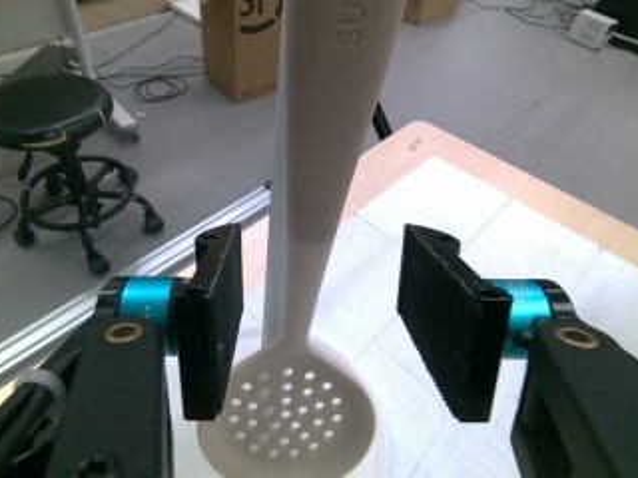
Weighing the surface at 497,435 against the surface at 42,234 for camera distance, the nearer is the surface at 497,435.
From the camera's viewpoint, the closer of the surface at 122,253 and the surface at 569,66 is the surface at 122,253.
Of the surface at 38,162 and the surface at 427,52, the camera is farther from the surface at 427,52.
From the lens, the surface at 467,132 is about 1.9 m away.
